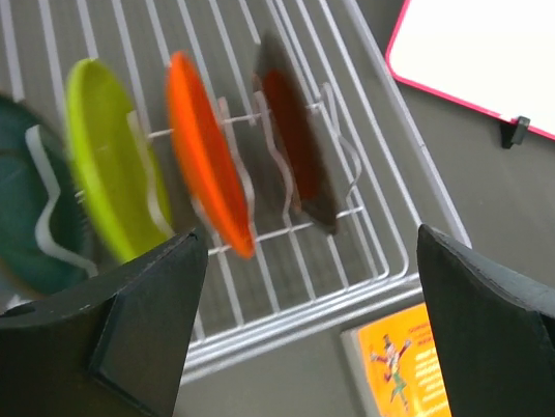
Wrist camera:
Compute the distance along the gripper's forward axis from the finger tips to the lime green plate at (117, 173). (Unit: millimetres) Looks like 77 mm.
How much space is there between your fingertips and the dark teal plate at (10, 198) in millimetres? The gap is 201 mm.
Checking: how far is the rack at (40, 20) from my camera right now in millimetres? About 371 mm from the camera.
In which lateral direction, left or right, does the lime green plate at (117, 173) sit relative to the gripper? Easy: left.
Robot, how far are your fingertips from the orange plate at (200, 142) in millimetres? Close to 101 mm.
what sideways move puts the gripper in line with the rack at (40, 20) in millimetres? I'd say 251 mm left.
